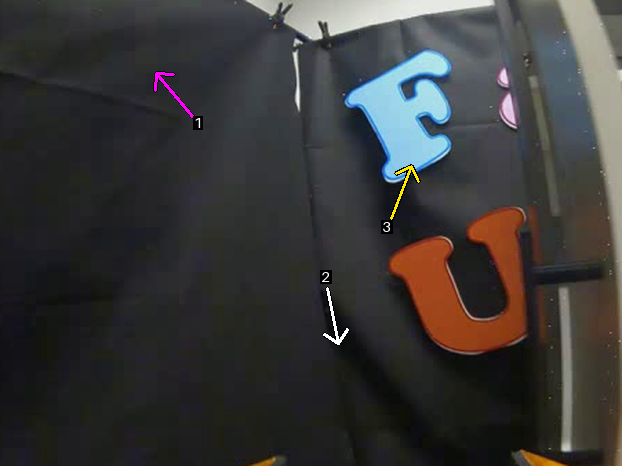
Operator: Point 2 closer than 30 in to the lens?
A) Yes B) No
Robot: B
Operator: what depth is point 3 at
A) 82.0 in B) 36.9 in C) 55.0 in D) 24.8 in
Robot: B
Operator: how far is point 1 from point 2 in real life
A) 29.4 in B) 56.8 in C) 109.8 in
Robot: A
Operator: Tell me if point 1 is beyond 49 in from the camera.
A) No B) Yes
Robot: A
